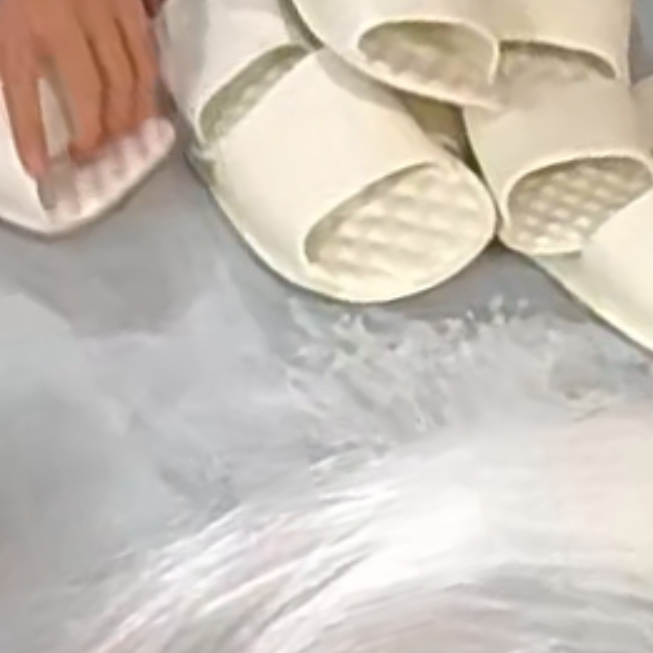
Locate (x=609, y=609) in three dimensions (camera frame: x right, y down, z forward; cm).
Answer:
(11.5, 11.5, 59.4)

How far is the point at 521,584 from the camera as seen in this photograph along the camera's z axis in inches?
23.87

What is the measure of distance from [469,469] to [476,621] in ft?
0.239

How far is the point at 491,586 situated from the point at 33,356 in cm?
30.1

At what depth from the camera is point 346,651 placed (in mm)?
594

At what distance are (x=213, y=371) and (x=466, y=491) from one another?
6.76 inches

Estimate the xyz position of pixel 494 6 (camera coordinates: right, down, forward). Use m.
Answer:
(0.096, -0.182, 0.843)

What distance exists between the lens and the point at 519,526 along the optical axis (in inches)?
24.50

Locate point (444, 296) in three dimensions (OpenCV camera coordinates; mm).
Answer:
(61, -15, 765)

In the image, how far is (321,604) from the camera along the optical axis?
60.6 centimetres

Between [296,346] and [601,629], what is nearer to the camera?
[601,629]

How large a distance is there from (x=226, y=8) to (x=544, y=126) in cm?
20.1

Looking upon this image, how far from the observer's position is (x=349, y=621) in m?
0.602

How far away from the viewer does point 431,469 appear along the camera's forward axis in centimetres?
64.5

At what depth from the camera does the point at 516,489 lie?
63.4 cm

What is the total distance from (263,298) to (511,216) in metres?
0.139

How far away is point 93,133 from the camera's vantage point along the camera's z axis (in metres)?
0.829

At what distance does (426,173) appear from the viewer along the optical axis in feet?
2.667

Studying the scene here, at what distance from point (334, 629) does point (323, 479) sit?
7.5 cm
